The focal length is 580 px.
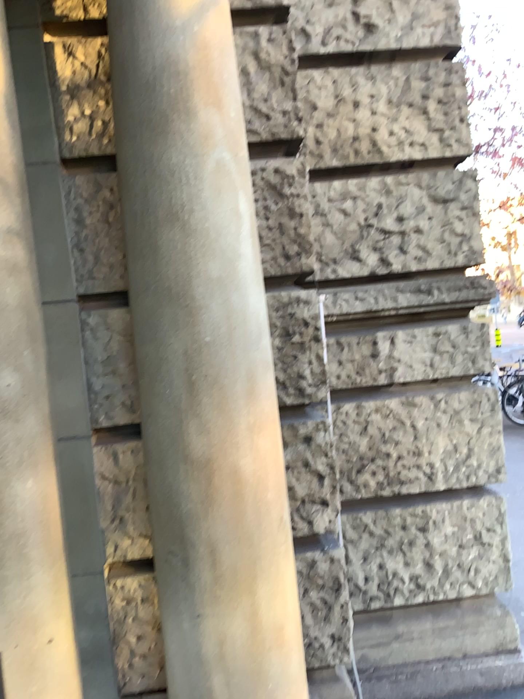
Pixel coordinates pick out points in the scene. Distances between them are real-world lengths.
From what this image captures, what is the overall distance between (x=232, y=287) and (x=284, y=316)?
2.01 ft

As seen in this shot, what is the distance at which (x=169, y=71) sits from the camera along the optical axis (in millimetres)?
1585

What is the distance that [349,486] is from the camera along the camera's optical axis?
106 inches

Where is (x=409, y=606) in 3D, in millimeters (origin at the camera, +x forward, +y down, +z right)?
(2717, 1230, 692)

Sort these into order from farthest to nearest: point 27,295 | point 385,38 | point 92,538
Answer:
point 385,38
point 92,538
point 27,295

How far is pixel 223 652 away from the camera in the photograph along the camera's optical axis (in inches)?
61.8

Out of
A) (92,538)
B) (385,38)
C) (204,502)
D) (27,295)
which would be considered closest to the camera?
(204,502)

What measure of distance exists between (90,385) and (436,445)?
157 centimetres

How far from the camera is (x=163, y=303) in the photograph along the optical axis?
1.59 metres

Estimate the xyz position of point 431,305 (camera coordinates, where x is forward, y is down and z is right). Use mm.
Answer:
(2676, -165, 781)

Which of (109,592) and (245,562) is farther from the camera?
(109,592)

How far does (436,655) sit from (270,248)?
201 centimetres

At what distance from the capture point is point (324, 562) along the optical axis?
2293mm

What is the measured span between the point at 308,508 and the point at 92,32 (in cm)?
200

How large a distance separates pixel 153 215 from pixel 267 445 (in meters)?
0.71

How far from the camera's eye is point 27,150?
2080 millimetres

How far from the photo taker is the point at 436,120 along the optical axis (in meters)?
2.68

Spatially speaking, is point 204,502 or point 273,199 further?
point 273,199

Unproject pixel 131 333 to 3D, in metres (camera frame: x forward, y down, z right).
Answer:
(1.67, -0.02, -0.37)

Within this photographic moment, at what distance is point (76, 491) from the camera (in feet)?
7.11

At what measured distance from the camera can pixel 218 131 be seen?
1625 millimetres

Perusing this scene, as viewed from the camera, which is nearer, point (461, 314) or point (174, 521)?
point (174, 521)

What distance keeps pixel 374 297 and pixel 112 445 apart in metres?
1.31
